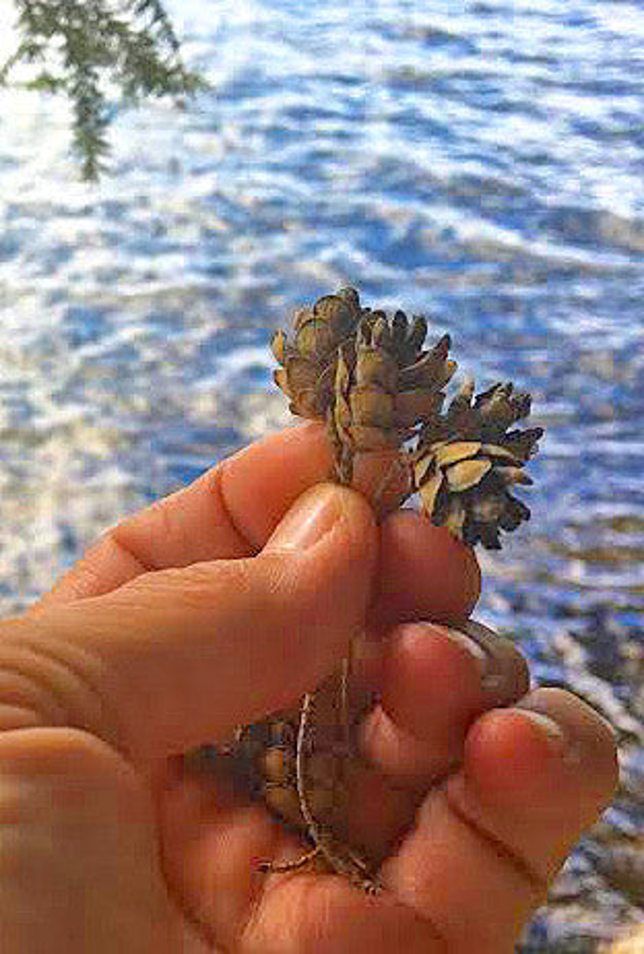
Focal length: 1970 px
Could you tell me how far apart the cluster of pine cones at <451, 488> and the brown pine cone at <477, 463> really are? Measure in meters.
0.006 m.
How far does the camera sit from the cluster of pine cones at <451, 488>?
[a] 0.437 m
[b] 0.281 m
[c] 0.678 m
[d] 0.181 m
b
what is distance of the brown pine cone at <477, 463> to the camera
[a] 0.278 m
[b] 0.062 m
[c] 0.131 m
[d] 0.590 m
a
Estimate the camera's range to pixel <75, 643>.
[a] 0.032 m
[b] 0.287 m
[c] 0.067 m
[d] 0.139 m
b
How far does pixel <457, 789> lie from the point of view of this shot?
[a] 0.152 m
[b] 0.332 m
b
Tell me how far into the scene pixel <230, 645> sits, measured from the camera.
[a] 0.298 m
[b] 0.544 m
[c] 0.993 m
a
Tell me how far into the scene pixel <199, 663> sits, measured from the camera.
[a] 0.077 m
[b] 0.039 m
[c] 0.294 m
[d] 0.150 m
c
